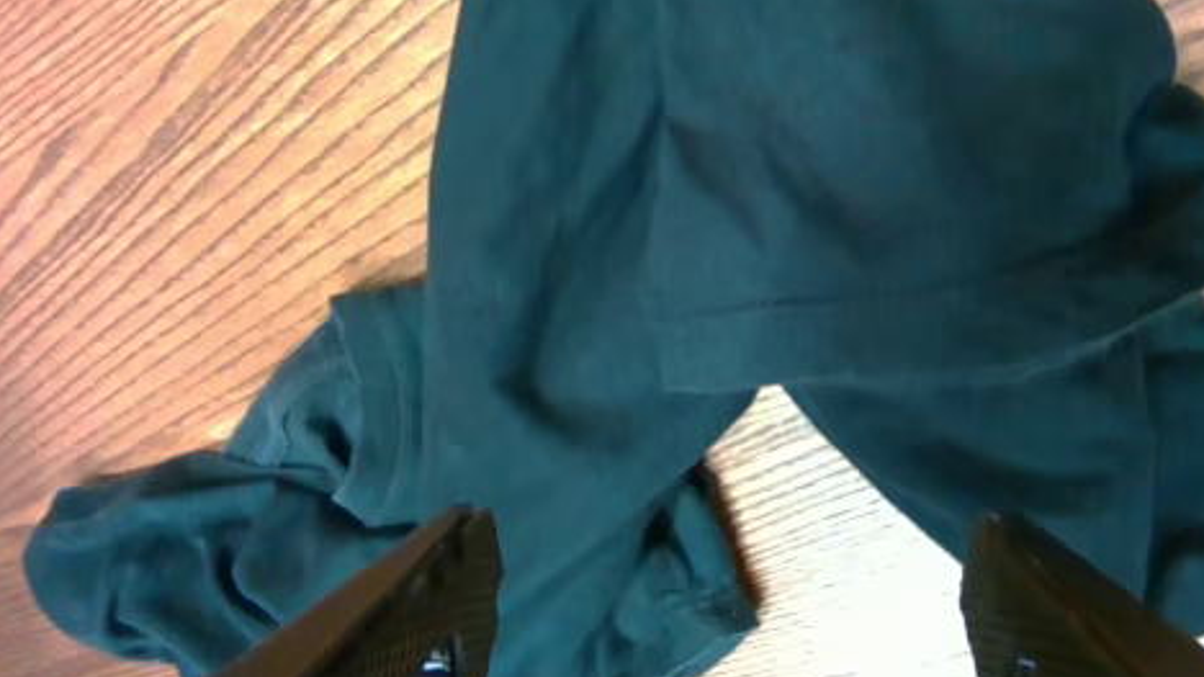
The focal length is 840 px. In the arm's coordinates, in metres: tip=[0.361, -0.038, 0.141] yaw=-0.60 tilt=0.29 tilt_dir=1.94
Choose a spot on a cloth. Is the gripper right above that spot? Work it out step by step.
Cloth: pixel (834, 168)
Going straight down, the gripper lands at: (853, 249)
Error right in the image ≈ -0.006 m
Error up in the image ≈ 0.021 m
Image right, in the arm's axes = (cos(yaw), sin(yaw)) = (cos(-0.60), sin(-0.60)) = (0.825, -0.565)
Image up, in the arm's axes = (-sin(yaw), cos(yaw)) = (0.565, 0.825)
Move = error right * image right + error up * image up = -0.006 * (0.825, -0.565) + 0.021 * (0.565, 0.825) = (0.007, 0.021) m
Target = tip + move = (0.361, -0.038) + (0.007, 0.021) = (0.368, -0.017) m
Length of the move = sqrt(0.007^2 + 0.021^2) = 0.022 m
Lined up (within 0.02 m)? 0.022 >= 0.02, so no
